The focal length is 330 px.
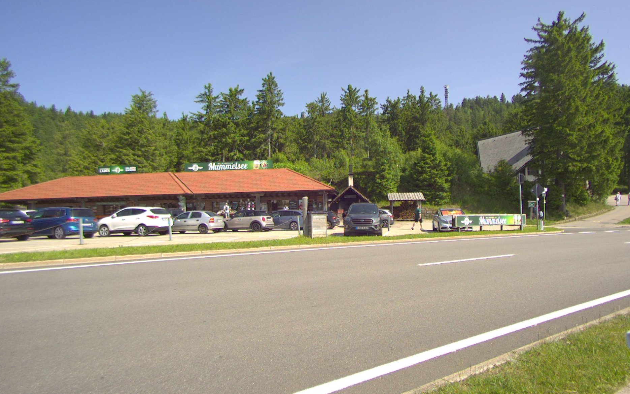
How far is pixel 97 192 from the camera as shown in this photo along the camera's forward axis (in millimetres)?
35711

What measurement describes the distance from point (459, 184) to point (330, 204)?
15540 millimetres

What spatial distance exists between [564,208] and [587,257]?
31.1m

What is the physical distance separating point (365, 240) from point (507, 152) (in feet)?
202

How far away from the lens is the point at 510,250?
396 inches

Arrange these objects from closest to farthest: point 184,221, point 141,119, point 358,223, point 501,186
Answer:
1. point 358,223
2. point 184,221
3. point 501,186
4. point 141,119

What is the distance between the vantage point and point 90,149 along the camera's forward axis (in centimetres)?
5847

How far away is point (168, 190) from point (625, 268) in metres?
35.0

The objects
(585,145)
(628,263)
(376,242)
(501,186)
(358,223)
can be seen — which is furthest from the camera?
(501,186)

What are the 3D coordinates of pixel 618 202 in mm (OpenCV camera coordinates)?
(38565, 678, 41455)

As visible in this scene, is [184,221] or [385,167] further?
[385,167]

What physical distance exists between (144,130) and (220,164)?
2808 centimetres

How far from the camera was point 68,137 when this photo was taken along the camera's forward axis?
2587 inches

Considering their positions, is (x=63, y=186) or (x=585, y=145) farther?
(x=63, y=186)

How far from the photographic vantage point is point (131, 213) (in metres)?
18.9

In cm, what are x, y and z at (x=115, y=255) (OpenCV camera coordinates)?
(-484, 136, 809)

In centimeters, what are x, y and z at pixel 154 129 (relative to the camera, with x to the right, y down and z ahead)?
(-3010, -1220, 6292)

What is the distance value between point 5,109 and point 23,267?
56.3m

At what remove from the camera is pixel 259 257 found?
8.40 metres

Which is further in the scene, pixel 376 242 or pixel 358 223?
pixel 358 223

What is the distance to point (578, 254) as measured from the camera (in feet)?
31.9

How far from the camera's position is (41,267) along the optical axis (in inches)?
273

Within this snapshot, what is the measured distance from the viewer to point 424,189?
1478 inches
